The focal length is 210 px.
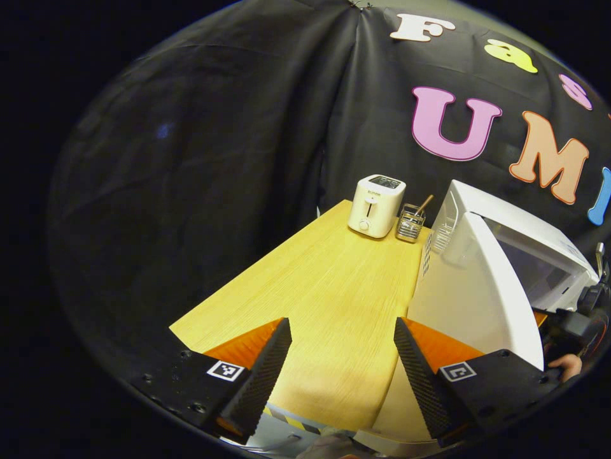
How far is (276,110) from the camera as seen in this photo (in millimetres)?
542

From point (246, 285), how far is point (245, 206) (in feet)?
1.08

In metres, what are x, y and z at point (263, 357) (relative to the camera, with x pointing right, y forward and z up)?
(-0.026, 0.087, -0.076)

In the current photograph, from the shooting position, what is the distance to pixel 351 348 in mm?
271

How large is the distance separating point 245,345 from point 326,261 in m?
0.38

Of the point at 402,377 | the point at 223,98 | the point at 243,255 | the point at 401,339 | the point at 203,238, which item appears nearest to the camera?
the point at 401,339

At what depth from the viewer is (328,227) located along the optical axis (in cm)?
60.8

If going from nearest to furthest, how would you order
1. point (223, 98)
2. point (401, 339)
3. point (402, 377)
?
1. point (401, 339)
2. point (402, 377)
3. point (223, 98)

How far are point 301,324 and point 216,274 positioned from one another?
1.395 ft

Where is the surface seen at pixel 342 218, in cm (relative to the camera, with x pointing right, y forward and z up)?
(12.2, 67.3, 4.3)

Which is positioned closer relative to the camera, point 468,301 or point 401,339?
point 401,339

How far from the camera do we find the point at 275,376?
0.09 m

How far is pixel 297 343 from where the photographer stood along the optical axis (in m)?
0.28

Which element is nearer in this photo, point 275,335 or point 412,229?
point 275,335

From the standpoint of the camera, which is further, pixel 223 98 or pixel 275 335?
pixel 223 98

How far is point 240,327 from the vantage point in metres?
0.29

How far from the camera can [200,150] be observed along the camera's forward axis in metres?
0.43

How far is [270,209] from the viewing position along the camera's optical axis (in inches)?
29.35

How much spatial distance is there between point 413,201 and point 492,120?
0.48 metres

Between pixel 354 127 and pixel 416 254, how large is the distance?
590 mm

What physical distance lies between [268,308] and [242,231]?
0.38 metres

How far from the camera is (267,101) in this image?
1.638 ft

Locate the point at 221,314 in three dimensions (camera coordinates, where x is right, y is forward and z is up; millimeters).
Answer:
(-153, 306, -163)
